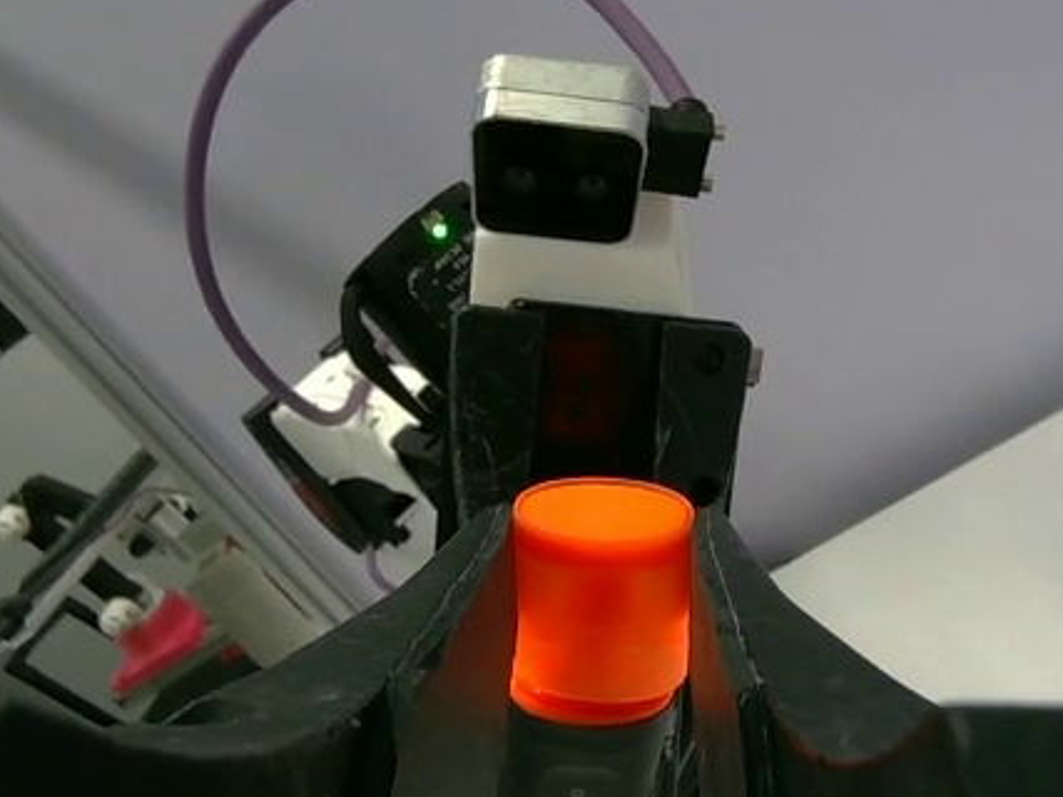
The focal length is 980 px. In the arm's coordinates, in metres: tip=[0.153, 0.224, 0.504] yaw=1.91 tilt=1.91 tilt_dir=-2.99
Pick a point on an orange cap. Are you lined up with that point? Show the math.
Orange cap: at (601, 594)
Going straight down, the gripper lands: below the image
Offset right in the image ≈ -0.001 m
Offset up in the image ≈ -0.014 m (measured in the arm's xy plane; from this camera angle, the point appears above the landing spot)
Image right, in the arm's axes = (cos(yaw), sin(yaw)) = (cos(1.91), sin(1.91)) = (-0.333, 0.943)
Image up, in the arm's axes = (-sin(yaw), cos(yaw)) = (-0.943, -0.333)
Move = offset right * image right + offset up * image up = -0.001 * (-0.333, 0.943) + (-0.014) * (-0.943, -0.333) = (0.014, 0.004) m
New position = tip + move = (0.153, 0.224) + (0.014, 0.004) = (0.167, 0.228) m
Length of the move = sqrt(0.014^2 + 0.004^2) = 0.015 m
Lined up (within 0.02 m)? 0.015 < 0.02, so yes
